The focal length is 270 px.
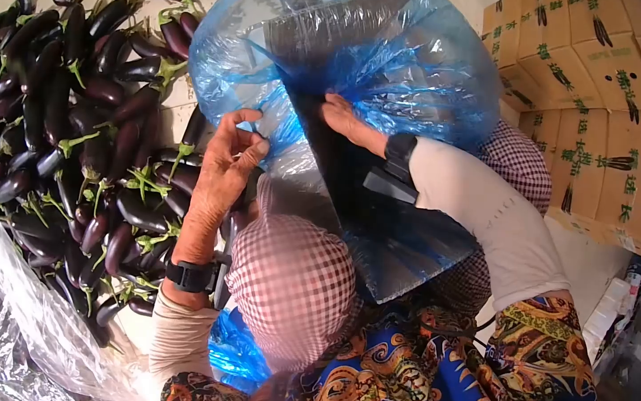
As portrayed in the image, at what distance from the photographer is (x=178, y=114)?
562 mm

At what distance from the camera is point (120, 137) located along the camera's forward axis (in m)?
0.448

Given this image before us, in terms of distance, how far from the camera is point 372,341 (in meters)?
0.283

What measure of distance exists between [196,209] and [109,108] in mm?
428

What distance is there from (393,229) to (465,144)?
0.547 feet

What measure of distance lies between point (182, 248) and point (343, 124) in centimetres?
25.8

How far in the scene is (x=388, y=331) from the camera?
289 millimetres

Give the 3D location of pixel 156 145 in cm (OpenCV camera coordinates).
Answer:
(-37.3, -13.0, 53.6)

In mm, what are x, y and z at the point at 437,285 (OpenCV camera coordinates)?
(186, 130, 386)

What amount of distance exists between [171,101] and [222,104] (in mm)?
353

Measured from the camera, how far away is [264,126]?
34.4 centimetres

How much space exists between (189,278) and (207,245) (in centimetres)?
4.6

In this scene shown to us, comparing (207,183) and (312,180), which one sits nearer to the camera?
(207,183)

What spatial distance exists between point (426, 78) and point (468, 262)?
266mm

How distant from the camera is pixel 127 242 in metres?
0.497

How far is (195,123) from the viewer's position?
1.726 feet

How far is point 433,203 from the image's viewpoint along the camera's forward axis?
31.2cm

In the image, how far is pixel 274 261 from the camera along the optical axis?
191 mm

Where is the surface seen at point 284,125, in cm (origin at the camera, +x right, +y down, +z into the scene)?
(-4.2, -9.0, 31.9)
